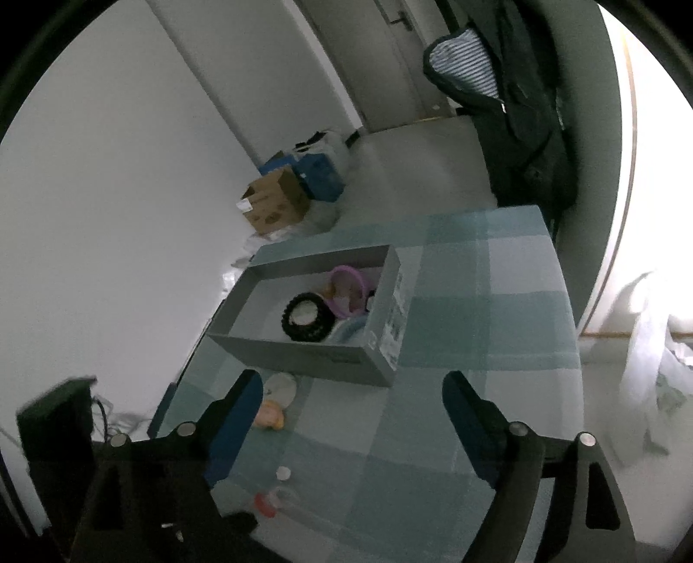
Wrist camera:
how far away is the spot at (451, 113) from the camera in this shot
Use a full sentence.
Seen from the camera, the spot at (451, 113) lies at a depth of 1750 millimetres.
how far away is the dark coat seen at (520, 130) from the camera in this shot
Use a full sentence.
Seen from the camera, the dark coat seen at (520, 130) lies at a depth of 288 millimetres.
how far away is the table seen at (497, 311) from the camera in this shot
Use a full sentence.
Seen from the camera, the table seen at (497, 311) lies at a depth of 196 millimetres.
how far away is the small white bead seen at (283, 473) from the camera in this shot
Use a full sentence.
Seen from the camera, the small white bead seen at (283, 473) lies at a depth of 169 millimetres.
